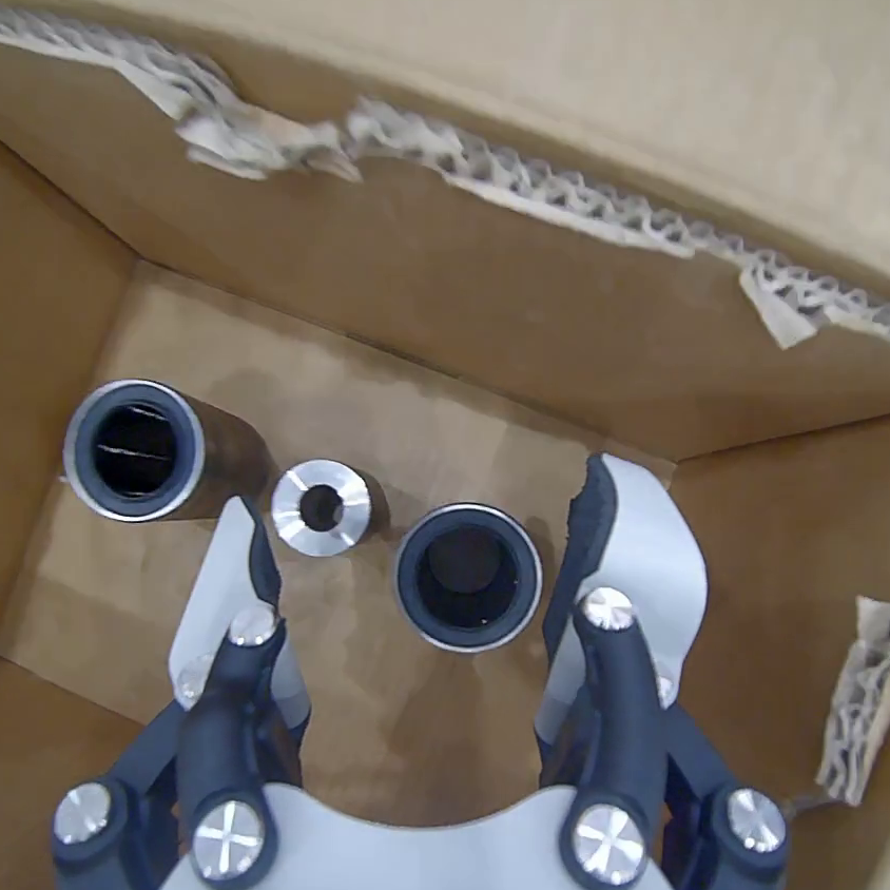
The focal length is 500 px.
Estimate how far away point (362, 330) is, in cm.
22.7
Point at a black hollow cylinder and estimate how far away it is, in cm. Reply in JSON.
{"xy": [147, 451], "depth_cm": 19.5}
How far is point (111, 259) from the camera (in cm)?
23.1
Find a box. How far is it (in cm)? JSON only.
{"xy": [789, 238], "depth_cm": 8.5}
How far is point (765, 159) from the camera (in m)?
0.082
